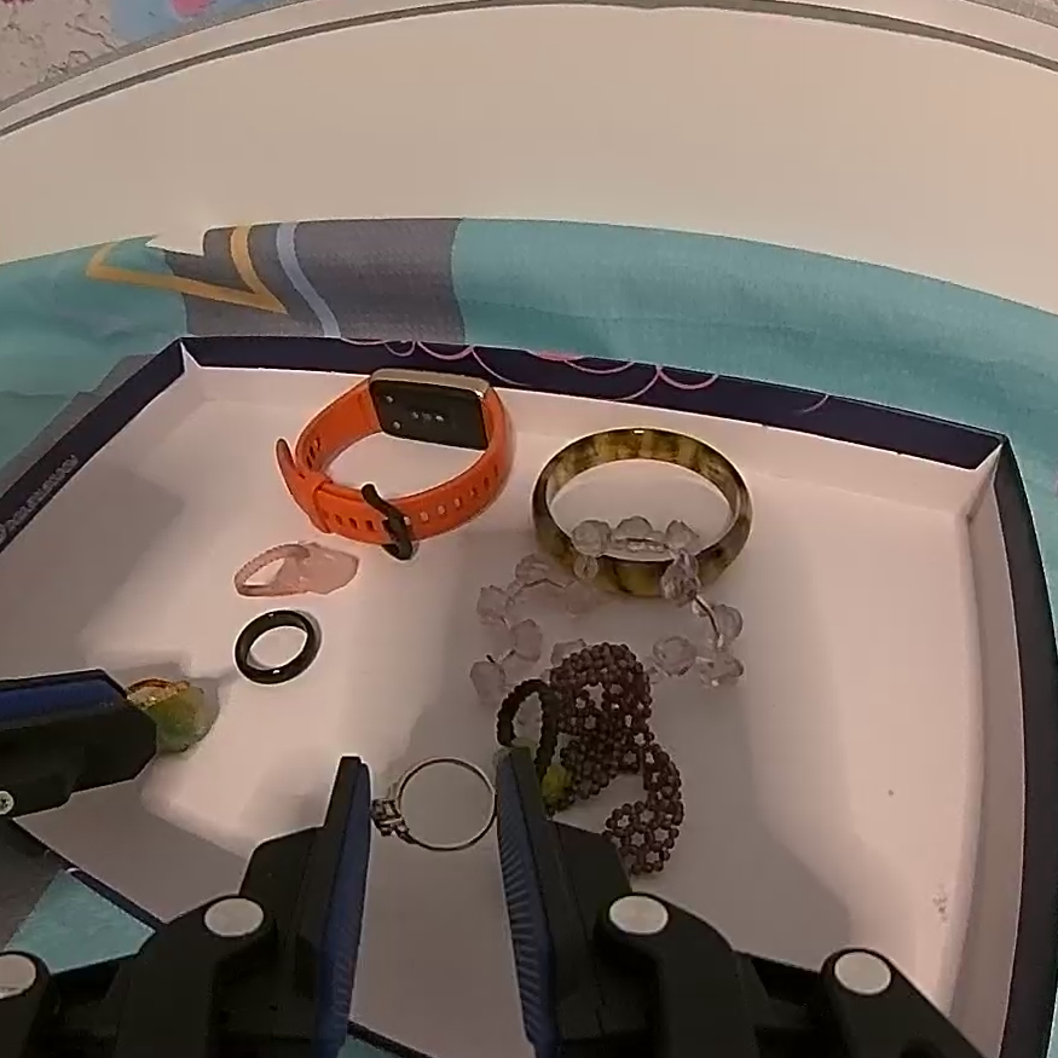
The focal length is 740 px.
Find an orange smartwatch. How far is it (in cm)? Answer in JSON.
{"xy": [421, 405], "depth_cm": 23.2}
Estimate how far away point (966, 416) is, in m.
0.211
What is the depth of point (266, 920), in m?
0.077
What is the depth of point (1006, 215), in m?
0.173
